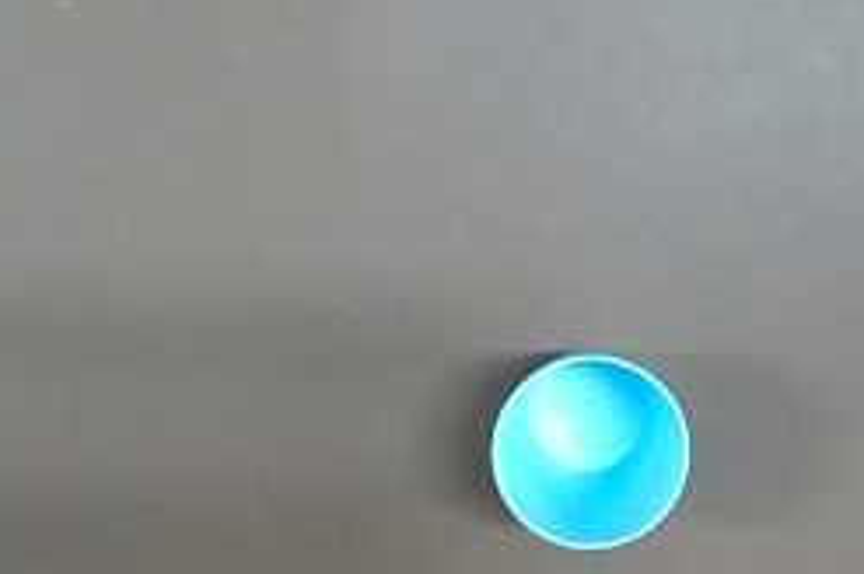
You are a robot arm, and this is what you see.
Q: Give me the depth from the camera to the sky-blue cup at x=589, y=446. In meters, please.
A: 0.598
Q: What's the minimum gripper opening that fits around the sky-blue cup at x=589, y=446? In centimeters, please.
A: 8.4
